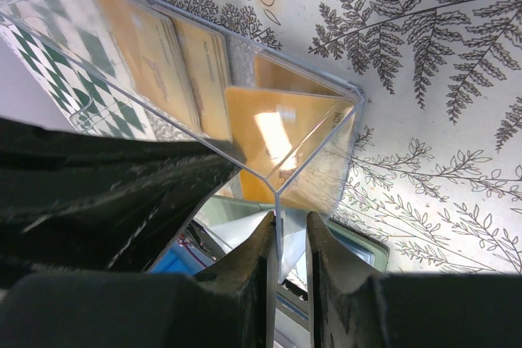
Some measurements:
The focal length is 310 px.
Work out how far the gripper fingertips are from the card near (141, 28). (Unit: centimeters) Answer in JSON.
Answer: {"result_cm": 15.1}
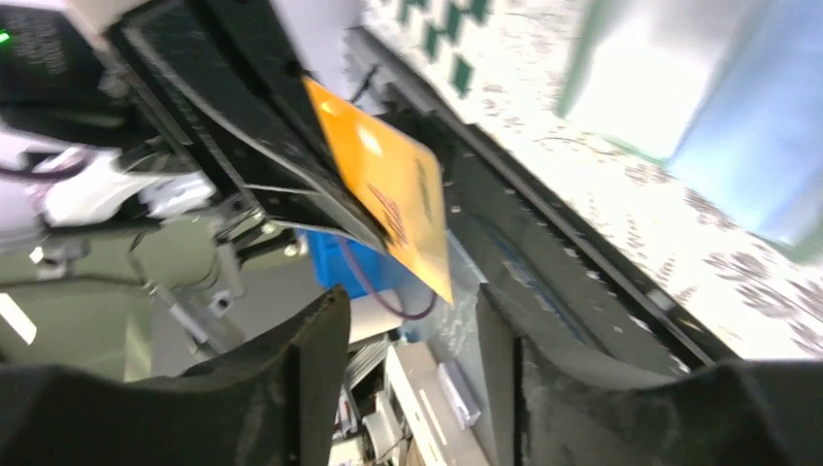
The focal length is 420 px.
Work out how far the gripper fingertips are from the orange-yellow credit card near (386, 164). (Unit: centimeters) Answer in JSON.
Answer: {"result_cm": 4.5}
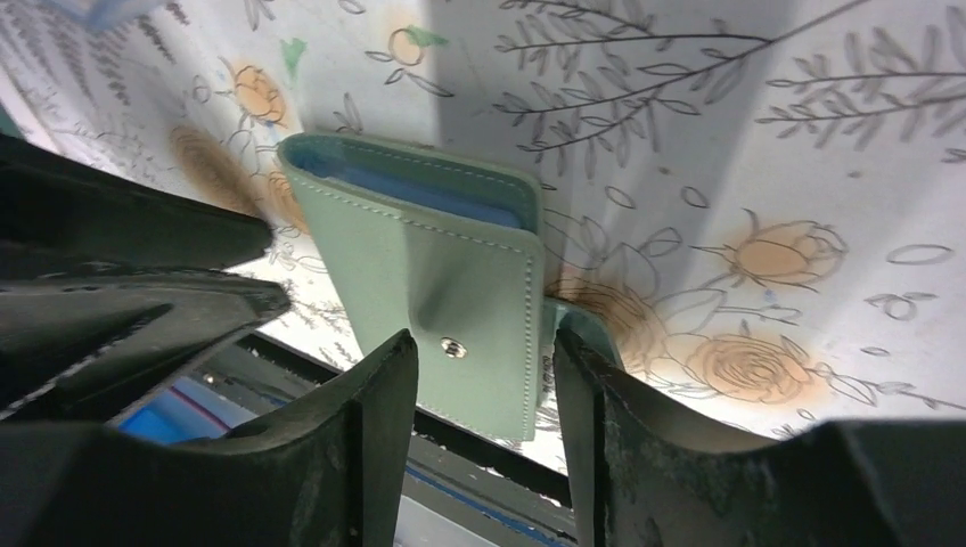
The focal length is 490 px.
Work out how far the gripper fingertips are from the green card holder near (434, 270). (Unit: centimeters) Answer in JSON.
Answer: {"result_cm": 3.1}
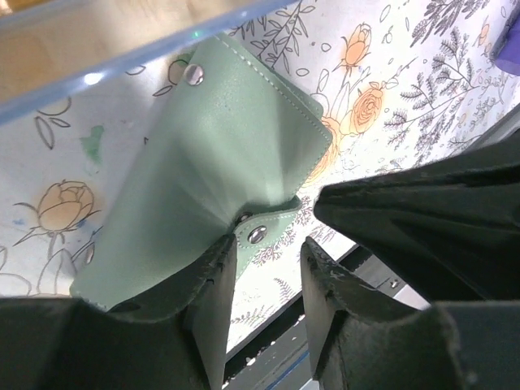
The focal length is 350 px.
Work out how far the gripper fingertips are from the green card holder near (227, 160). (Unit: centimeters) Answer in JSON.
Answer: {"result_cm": 4.1}
